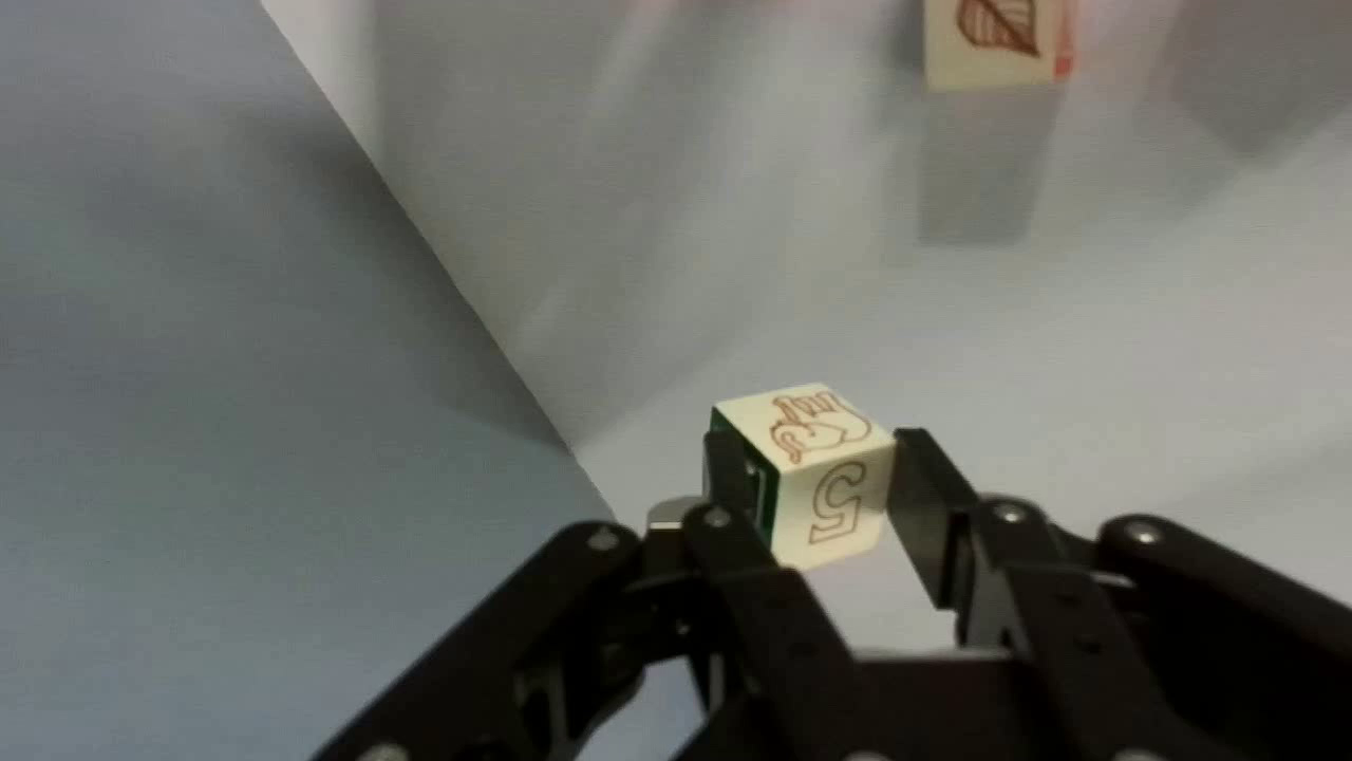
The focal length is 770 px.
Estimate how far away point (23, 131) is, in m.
0.257
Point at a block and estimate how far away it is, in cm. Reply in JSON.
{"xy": [819, 450], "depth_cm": 15.3}
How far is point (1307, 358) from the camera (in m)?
0.203
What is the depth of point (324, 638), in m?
0.241
